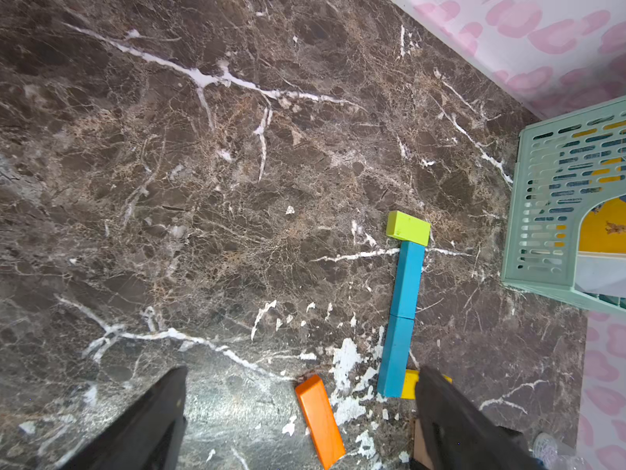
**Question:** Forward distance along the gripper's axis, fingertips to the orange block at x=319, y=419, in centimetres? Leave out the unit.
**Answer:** 10.7

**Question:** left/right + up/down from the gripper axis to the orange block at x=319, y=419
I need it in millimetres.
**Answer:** right 18, down 206

